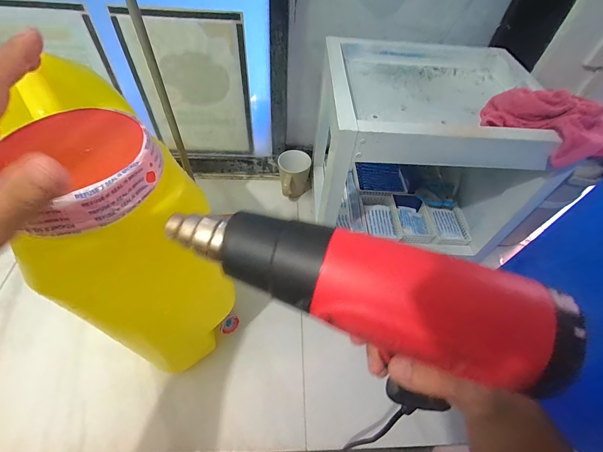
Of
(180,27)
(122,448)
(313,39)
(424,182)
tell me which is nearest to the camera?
(122,448)

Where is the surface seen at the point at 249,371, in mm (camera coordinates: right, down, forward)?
(-92, 257, 530)

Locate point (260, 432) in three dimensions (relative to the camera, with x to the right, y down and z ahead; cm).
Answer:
(-6.8, 33.9, 49.2)

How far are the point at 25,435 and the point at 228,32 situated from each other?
741mm

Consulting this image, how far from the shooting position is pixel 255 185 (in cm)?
82.6

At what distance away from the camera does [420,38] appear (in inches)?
24.57

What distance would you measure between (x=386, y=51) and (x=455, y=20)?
166 millimetres

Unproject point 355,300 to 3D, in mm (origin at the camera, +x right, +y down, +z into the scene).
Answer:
(32, 45, 179)

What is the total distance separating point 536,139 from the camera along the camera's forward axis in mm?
405

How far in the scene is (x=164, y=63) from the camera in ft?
1.926

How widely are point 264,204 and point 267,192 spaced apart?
3.6 centimetres

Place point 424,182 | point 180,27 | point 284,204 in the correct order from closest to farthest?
point 180,27 < point 424,182 < point 284,204

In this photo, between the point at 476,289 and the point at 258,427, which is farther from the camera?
the point at 258,427

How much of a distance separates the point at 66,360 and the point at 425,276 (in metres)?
0.614

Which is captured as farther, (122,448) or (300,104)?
(300,104)

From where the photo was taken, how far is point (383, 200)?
0.694m

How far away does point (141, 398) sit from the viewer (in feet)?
1.618

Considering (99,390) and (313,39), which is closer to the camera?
(99,390)

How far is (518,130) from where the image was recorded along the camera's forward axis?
404 millimetres

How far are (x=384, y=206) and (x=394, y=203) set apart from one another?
0.110 ft

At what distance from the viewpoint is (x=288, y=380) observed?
1.712 ft

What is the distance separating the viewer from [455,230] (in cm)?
63.7

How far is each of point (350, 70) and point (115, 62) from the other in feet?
1.974
